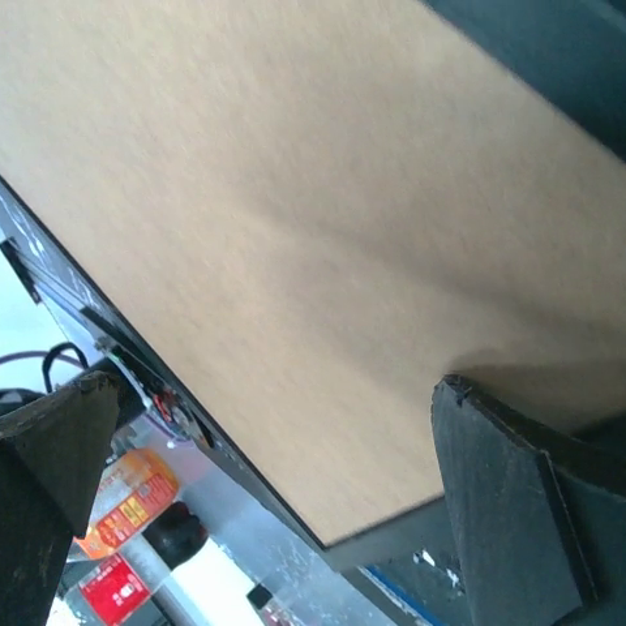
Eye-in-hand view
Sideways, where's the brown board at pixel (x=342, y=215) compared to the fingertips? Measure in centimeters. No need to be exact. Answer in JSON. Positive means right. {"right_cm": 2}
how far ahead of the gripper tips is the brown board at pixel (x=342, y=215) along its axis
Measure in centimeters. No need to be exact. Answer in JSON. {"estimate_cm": 4}
